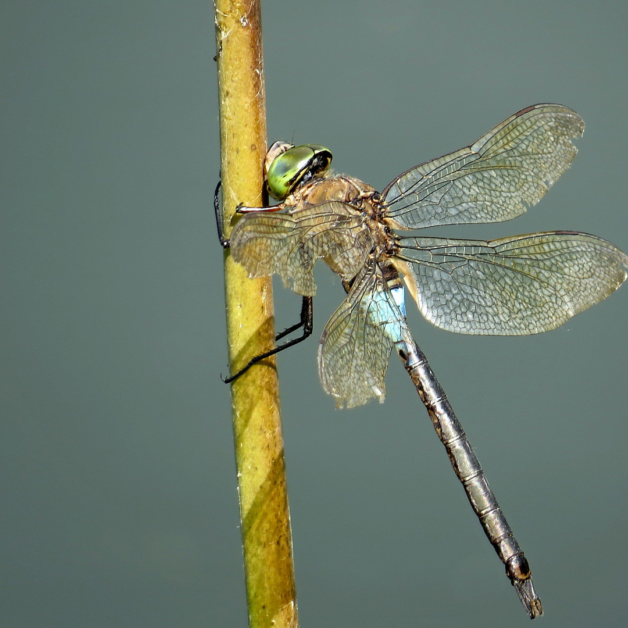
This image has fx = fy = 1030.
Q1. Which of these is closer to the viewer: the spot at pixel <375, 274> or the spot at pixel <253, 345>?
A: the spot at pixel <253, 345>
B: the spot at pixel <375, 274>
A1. A

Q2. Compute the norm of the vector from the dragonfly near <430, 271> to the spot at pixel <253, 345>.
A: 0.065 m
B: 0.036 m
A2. B

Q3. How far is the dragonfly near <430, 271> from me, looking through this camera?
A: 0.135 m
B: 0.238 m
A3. A

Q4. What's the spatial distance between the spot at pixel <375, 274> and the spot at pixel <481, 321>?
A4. 0.016 m.

